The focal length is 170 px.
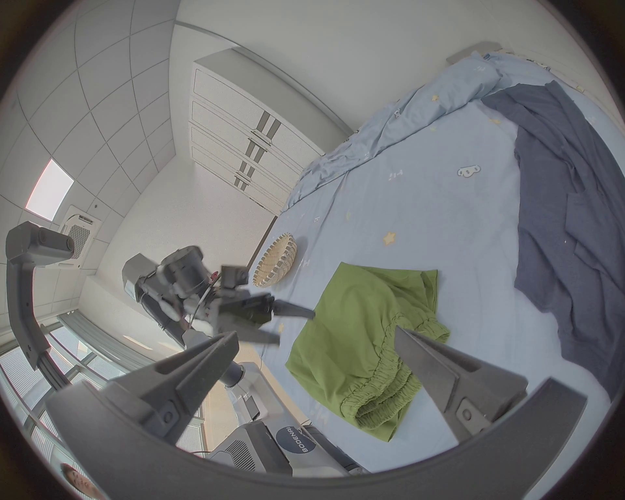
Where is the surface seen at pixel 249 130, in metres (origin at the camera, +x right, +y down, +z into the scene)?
(-0.609, -1.175, 1.374)

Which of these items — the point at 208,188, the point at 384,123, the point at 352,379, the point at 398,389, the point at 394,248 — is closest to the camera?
the point at 398,389

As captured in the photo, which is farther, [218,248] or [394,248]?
[218,248]

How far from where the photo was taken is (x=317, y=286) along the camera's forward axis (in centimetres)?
48.8

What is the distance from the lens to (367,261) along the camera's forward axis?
1.260 feet

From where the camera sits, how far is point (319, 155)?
1.409 meters

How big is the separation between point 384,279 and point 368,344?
11.6 centimetres

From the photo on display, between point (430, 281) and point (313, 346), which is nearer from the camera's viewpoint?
point (430, 281)

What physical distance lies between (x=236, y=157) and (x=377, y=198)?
6.482 feet

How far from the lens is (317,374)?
0.232 metres

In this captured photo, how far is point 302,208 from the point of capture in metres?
1.046

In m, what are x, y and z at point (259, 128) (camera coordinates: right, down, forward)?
(-0.493, -1.144, 1.331)

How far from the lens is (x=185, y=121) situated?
6.378 ft

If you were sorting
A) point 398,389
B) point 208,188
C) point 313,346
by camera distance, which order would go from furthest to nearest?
point 208,188
point 313,346
point 398,389

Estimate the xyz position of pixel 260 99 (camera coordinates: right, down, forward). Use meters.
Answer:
(-0.424, -1.254, 1.067)

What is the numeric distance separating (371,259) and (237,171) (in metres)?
2.293

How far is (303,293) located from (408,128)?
71.1 centimetres

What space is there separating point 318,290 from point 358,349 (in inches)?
9.66

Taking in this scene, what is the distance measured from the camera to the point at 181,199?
2913 mm

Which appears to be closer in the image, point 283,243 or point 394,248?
point 394,248

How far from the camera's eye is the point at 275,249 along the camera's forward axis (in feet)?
2.809

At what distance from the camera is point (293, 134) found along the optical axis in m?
1.298

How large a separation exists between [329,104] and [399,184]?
1.556m
